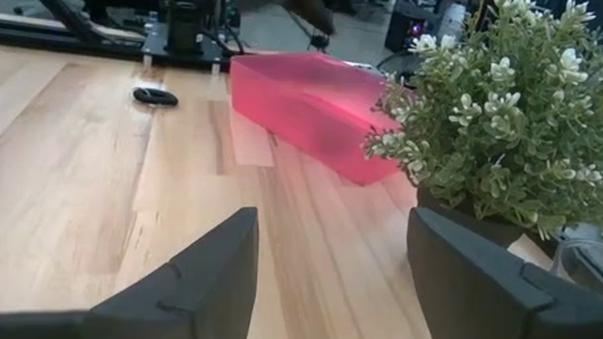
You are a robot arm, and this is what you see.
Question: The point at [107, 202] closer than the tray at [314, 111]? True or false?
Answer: true

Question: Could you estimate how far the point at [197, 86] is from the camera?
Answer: around 63.1 cm

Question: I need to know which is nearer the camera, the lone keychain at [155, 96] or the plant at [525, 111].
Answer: the plant

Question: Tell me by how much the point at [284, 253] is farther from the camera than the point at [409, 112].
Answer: around 6.3 cm

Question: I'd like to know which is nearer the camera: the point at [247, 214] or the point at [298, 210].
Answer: the point at [247, 214]

